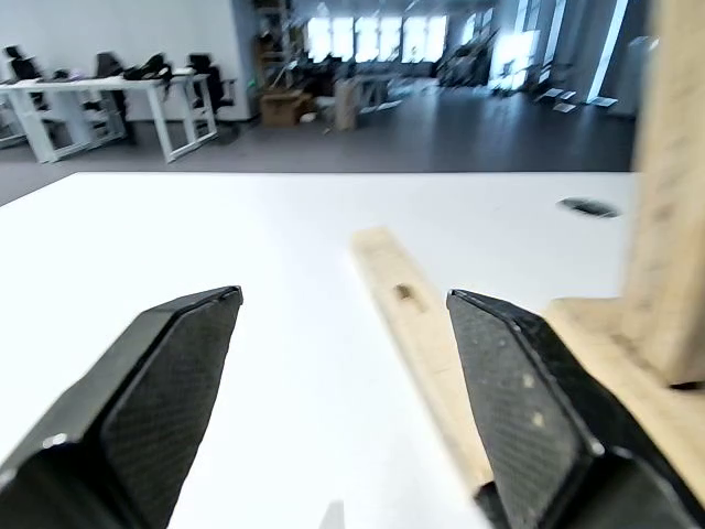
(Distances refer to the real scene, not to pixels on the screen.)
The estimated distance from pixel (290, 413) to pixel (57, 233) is 33 cm.
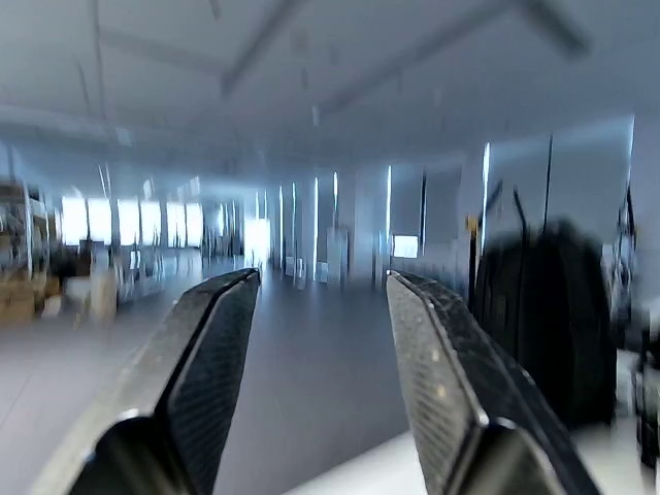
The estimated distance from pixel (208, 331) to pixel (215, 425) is 2 cm.
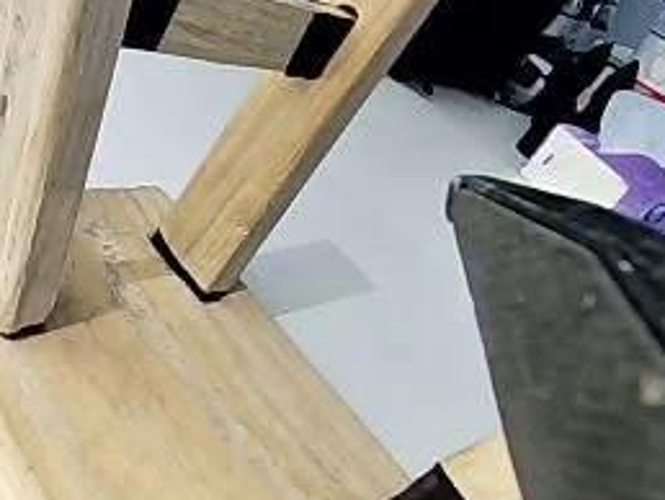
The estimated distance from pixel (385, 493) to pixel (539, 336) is 22 cm.
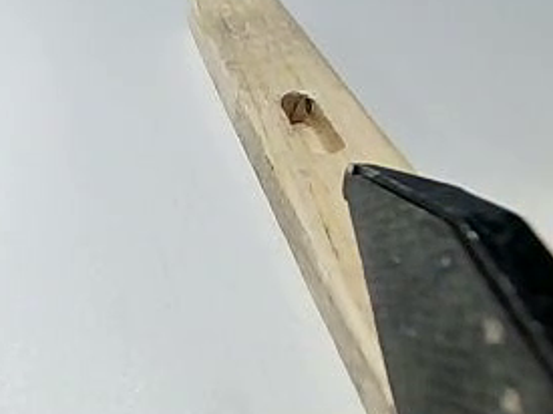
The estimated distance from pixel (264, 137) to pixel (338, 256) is 5 cm.
